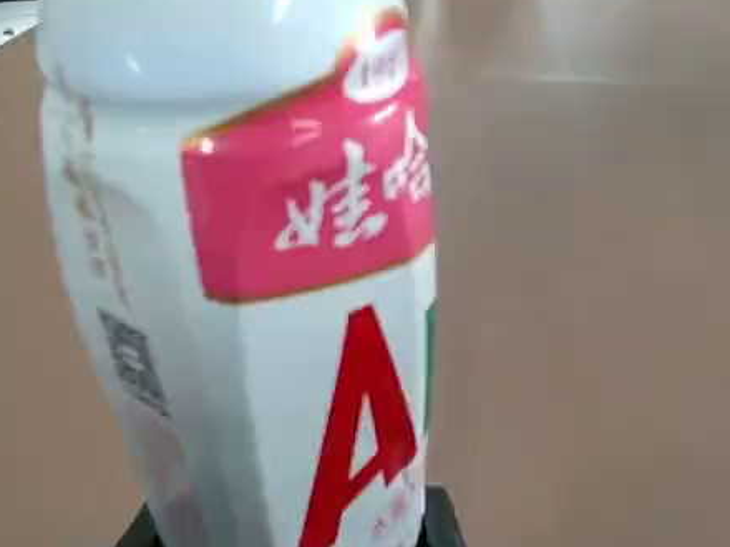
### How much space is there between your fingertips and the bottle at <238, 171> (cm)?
11.1

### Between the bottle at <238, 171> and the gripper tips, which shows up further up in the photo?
the bottle at <238, 171>

